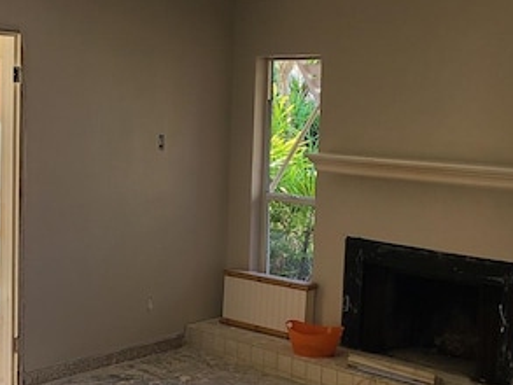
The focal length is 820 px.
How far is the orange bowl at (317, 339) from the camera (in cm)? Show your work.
Edge pixels: (286, 329), (341, 337)
Real size ≈ 34.0 cm
Size in the image = √((341 − 286)² + (337 − 329)²) = 56 px
Distance from the camera = focal length × real size ÷ size in the image = 820 × 34.0 ÷ 56 = 497.9 cm
